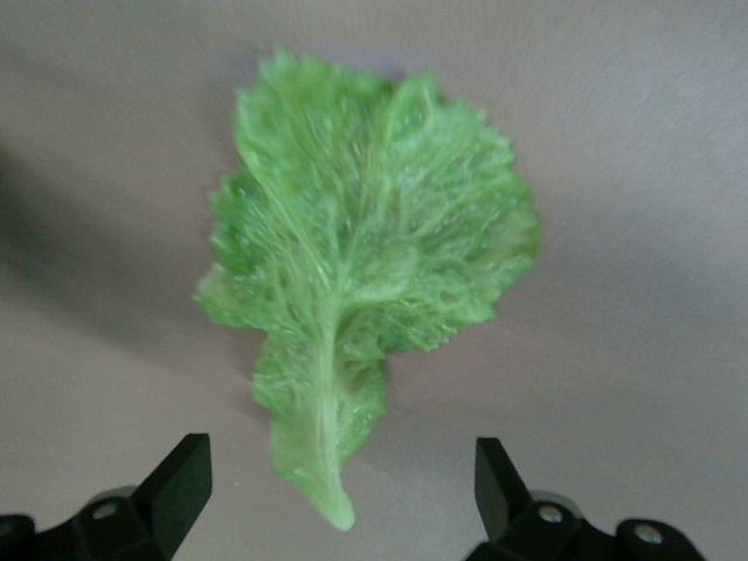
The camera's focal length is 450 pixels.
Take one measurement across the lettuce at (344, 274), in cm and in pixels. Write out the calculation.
True size ≈ 10.7 cm
Endpoints: (219, 187), (442, 342)
Size in the image = sqrt((442 - 219)^2 + (342 - 187)^2) = 272 px
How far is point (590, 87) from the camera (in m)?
0.148
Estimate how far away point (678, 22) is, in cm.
14.0
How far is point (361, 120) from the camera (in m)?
0.146
